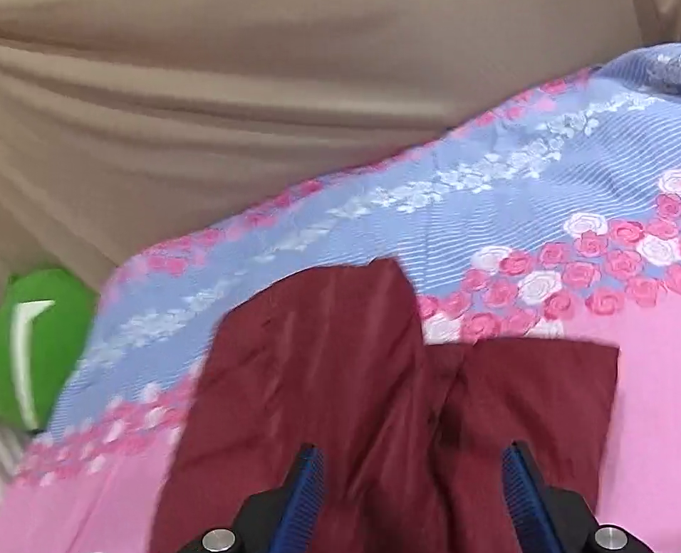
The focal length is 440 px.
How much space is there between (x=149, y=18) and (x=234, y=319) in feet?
1.464

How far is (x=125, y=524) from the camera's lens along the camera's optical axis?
15.16 inches

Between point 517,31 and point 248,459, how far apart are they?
54.8 centimetres

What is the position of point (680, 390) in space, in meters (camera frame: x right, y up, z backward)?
(0.201, -0.062, -0.199)

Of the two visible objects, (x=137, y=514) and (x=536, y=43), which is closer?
(x=137, y=514)

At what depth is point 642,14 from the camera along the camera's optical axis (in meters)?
0.395

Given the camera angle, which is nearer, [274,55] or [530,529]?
[530,529]

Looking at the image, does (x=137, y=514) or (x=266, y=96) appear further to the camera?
(x=266, y=96)

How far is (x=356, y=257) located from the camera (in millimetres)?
484

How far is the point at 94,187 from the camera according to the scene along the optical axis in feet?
2.253

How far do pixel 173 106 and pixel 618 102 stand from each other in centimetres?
56.8

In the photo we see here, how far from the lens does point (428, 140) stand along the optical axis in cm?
59.9

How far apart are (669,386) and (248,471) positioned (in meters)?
0.253

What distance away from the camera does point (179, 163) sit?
64.1 centimetres

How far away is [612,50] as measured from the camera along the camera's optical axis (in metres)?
0.453

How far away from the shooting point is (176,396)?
1.756ft

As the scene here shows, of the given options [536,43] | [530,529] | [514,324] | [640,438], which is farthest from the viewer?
[536,43]

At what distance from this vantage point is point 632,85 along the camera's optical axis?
409mm

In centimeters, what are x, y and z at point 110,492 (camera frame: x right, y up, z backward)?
(-29.8, -24.9, -44.8)

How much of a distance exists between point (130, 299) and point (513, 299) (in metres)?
0.654

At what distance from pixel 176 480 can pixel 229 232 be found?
0.529 meters

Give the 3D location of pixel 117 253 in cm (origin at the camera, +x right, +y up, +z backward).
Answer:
(-44.0, 6.0, -79.6)

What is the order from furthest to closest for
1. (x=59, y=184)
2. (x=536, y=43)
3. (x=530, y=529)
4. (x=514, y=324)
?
(x=59, y=184)
(x=536, y=43)
(x=514, y=324)
(x=530, y=529)
